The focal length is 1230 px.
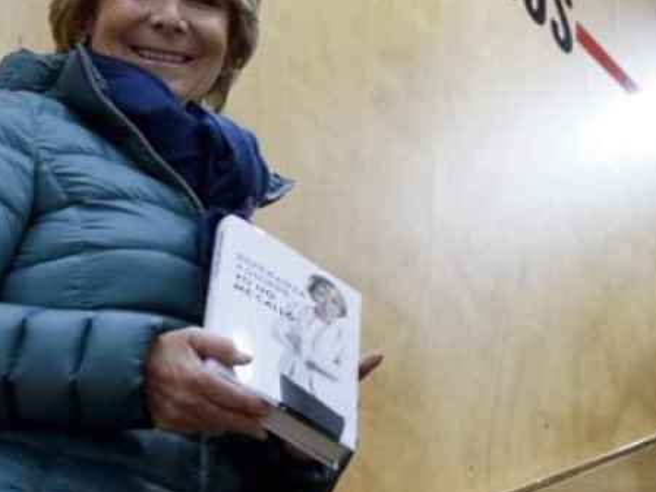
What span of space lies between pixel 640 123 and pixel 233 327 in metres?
2.13

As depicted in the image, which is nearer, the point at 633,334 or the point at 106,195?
the point at 106,195

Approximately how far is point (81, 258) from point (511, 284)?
1.36m

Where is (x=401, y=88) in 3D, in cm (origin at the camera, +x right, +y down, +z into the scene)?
(12, -24, 191)

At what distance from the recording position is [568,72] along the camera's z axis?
2438 millimetres

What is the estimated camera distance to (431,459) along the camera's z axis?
5.86 ft

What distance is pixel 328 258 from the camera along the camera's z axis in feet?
5.48

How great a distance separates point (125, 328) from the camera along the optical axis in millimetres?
727

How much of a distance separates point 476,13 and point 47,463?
160 centimetres

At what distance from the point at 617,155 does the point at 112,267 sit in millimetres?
1929

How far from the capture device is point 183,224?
0.84 m

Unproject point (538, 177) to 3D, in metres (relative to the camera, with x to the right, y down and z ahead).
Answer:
(0.38, -0.12, 2.22)

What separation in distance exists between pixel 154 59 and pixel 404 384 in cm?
90

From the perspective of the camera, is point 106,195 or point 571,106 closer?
point 106,195

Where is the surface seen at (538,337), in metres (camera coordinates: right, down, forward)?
(0.37, 0.16, 2.11)

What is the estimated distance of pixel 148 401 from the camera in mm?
721

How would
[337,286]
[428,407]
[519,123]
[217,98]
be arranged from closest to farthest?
[337,286] < [217,98] < [428,407] < [519,123]

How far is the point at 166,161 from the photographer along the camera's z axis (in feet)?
2.84

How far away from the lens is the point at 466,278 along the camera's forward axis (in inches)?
76.9

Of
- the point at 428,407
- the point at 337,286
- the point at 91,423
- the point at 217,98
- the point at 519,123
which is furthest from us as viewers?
the point at 519,123

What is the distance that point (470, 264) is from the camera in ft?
6.48

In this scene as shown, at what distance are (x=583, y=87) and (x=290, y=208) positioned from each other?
106 cm

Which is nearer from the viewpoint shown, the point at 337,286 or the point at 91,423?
the point at 91,423
